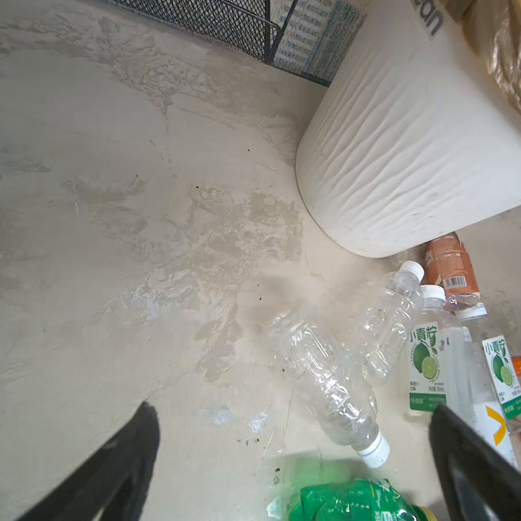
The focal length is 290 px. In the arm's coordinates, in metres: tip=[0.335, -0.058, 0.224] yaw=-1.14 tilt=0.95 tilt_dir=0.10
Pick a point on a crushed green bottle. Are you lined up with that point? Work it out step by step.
Crushed green bottle: pixel (364, 500)
Where the gripper would land if lowered straight down: (197, 401)
Gap right in the picture ≈ 0.153 m
Gap up in the picture ≈ -0.080 m
Picture right, in the arm's axes = (cos(yaw), sin(yaw)) = (cos(-1.14), sin(-1.14)) = (0.418, -0.909)
Picture up, in the arm's axes = (-sin(yaw), cos(yaw)) = (0.909, 0.418)
Move = gap right · picture right + gap up · picture up = 0.153 · (0.418, -0.909) + (-0.080) · (0.909, 0.418) = (-0.009, -0.173) m
Goal = tip + move = (0.335, -0.058) + (-0.009, -0.173) = (0.326, -0.231) m
Length of the move = √((-0.009)² + (-0.173)²) = 0.173 m
Lined up (within 0.02 m)? 0.173 ≥ 0.02, so no
